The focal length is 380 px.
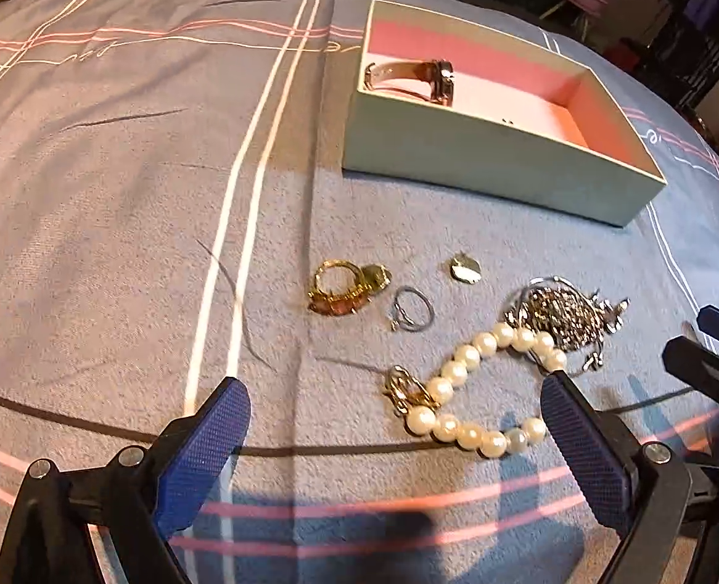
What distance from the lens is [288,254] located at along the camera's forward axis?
0.534ft

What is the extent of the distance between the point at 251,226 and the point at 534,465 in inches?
6.13

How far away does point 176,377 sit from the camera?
0.397 feet

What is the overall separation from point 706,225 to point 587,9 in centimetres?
275.6

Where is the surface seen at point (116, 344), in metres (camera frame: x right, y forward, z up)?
(-0.092, 0.121, -0.021)

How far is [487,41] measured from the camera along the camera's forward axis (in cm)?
24.2

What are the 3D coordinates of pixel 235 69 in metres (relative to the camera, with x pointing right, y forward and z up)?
(-0.093, 0.228, 0.157)

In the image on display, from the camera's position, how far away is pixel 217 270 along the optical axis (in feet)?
0.491

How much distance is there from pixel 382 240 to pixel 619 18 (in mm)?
3349

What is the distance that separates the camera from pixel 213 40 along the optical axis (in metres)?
0.244

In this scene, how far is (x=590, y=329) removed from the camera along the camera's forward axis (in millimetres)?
163

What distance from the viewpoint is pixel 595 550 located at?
10.4 cm

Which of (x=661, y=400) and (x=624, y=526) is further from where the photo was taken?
(x=661, y=400)

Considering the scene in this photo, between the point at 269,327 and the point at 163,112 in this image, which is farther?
the point at 163,112

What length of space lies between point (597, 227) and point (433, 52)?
0.188 m

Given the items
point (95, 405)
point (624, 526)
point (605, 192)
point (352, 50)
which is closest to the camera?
point (624, 526)

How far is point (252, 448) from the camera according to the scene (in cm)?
11.5

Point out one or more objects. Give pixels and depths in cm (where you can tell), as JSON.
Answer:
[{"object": "pearl bracelet", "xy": [475, 393]}, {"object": "thin silver ring", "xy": [414, 309]}, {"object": "watch", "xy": [414, 80]}, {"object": "blue striped bedspread", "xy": [87, 164], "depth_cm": 16.1}, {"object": "open pale-green box", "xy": [493, 164], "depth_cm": 18.1}, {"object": "small gold disc", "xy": [465, 266], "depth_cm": 16.8}]
